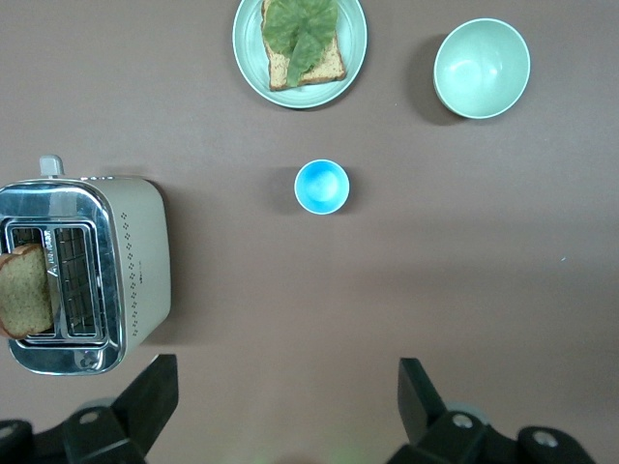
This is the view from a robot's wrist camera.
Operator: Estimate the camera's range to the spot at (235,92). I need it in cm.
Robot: 58.8 cm
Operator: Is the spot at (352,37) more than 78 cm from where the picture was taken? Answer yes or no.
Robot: No
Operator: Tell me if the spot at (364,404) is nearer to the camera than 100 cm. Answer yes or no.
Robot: Yes
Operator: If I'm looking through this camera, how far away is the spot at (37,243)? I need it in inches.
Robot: 17.8 in
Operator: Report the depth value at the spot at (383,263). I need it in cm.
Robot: 63.0 cm
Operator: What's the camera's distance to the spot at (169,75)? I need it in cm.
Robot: 58.5 cm
